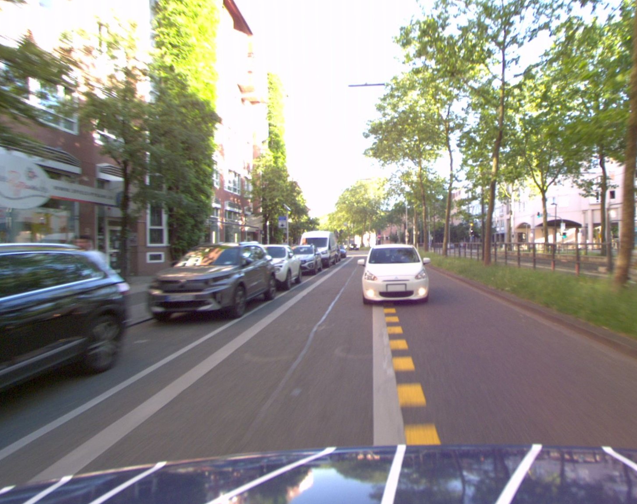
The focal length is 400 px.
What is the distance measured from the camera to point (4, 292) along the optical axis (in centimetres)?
467

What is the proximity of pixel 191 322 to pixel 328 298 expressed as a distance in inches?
164

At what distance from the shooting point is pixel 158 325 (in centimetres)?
915

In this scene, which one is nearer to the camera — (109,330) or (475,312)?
(109,330)

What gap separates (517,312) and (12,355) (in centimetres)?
806

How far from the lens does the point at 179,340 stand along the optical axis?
8.05 meters

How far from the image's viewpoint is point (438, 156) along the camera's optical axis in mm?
38467

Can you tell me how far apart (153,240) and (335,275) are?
9.11m

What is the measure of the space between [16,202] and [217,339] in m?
9.65

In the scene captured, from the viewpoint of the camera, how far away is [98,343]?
577cm

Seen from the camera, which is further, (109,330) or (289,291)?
(289,291)

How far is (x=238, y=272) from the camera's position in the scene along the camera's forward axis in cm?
954

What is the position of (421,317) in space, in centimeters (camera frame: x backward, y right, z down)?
(-843, 229, 142)

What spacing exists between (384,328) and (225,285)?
3460mm

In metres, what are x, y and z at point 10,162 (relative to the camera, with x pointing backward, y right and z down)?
(-13.71, -8.57, -2.61)

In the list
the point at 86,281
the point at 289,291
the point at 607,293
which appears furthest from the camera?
the point at 289,291

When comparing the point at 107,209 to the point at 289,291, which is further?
the point at 107,209

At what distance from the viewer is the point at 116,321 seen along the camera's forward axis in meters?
6.03

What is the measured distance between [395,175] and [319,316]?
36.3 metres

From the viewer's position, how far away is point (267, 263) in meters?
11.5

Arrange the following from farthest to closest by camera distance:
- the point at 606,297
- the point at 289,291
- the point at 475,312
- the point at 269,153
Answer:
the point at 269,153, the point at 289,291, the point at 475,312, the point at 606,297

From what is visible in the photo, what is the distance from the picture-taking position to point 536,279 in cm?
974

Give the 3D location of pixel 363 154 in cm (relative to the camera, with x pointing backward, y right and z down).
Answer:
(-4852, 593, -1188)
